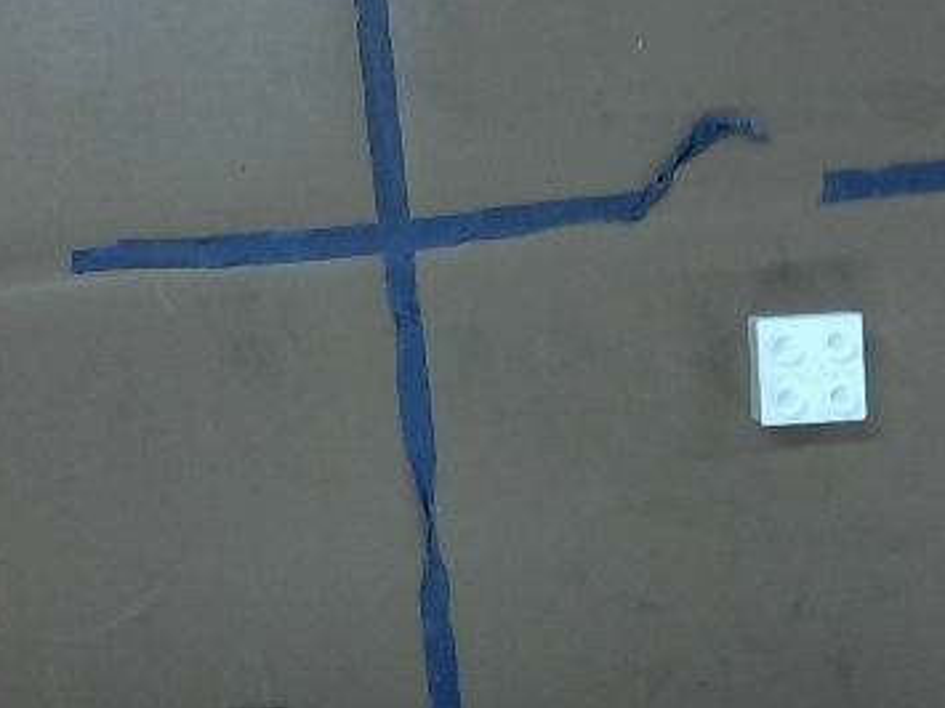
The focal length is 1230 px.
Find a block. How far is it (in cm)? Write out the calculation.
Pixel: (805, 355)
Edge pixels: (752, 372), (864, 366)
Size in the image = sqrt((864 - 752)^2 + (372 - 366)^2) = 112 px
Real size: about 3.4 cm
Depth = focal length * real size / size in the image = 1230 * 3.4 / 112 = 37.3 cm
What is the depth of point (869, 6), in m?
0.386
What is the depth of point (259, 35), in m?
0.384
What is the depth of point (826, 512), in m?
0.389
